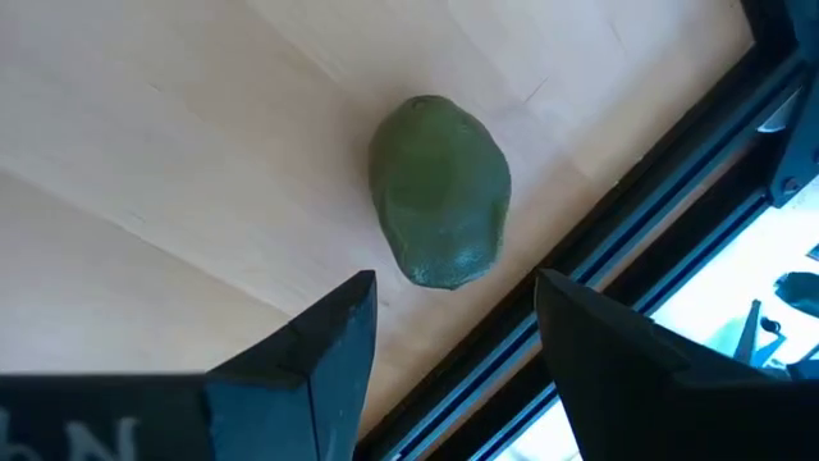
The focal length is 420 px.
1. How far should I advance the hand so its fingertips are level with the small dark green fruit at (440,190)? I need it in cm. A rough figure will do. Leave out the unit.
4
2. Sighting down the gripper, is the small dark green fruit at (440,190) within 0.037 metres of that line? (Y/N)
Y
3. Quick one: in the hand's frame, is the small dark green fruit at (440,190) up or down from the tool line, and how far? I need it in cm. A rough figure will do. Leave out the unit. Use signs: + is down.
-2
